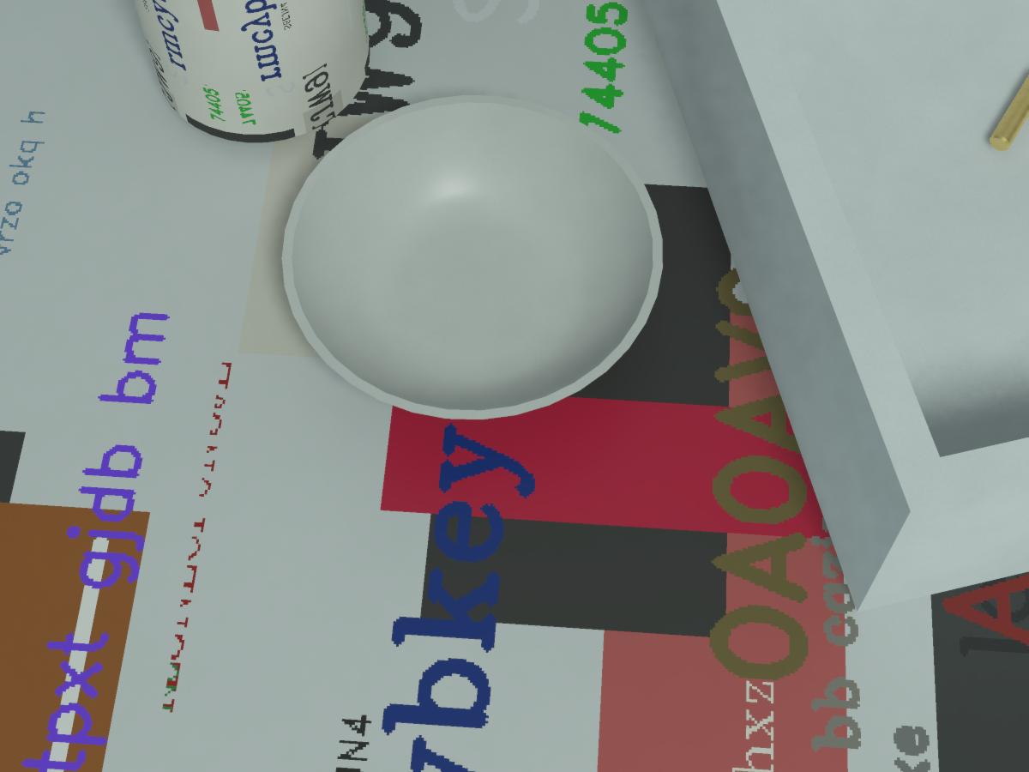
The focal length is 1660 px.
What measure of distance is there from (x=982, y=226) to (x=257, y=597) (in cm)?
26.1

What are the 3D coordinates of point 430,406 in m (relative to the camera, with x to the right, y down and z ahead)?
(-0.025, 0.006, 0.483)

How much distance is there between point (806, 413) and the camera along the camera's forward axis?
0.493 m

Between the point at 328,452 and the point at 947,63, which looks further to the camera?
the point at 947,63

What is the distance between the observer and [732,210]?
52.7 centimetres

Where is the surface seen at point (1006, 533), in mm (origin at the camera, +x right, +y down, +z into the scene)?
(134, 40, 453)

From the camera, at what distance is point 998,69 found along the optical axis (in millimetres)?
571

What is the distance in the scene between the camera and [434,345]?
0.521m

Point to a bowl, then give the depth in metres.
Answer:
(472, 256), 0.536 metres

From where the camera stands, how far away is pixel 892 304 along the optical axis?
0.529 metres

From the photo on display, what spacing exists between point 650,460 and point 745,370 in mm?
44

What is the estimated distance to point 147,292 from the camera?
53.5 cm

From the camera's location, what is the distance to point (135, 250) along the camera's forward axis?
0.543 metres

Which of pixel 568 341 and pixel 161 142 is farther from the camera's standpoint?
pixel 161 142

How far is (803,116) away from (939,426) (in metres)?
0.107

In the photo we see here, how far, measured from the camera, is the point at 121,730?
1.540 feet

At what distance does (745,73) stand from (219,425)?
0.191 metres
